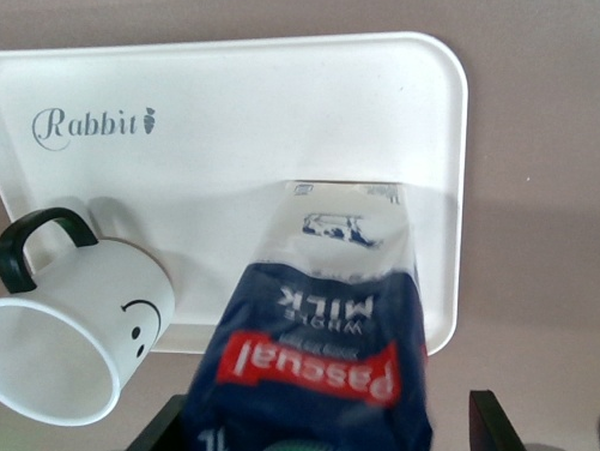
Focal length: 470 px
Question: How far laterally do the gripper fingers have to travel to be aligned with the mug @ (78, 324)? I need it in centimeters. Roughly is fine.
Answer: 14 centimeters to the left, roughly.

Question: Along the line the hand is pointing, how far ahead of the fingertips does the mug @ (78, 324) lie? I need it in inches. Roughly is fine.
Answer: Roughly 4 inches ahead of the tips.

